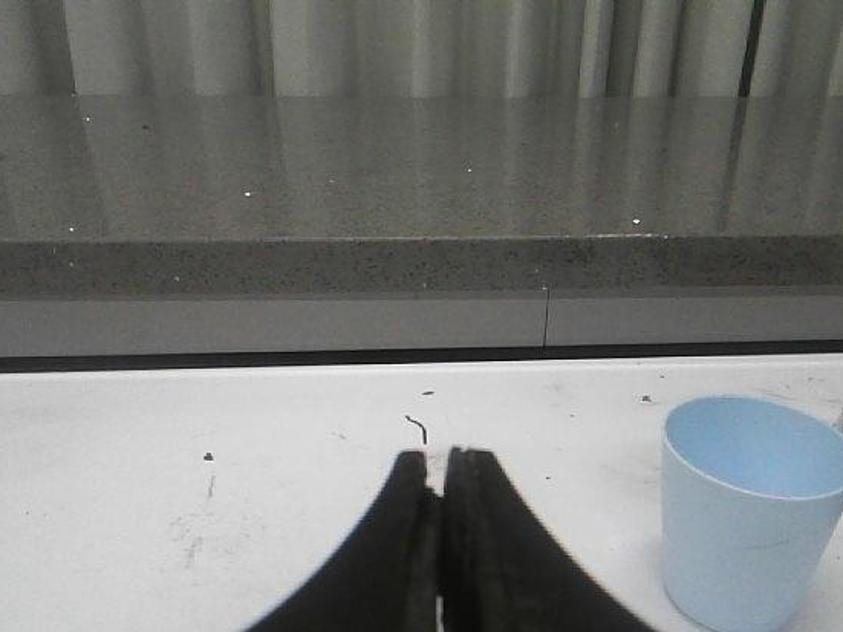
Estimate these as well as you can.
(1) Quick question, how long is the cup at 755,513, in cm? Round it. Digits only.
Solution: 10
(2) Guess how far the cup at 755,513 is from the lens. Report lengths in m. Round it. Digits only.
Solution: 0.28
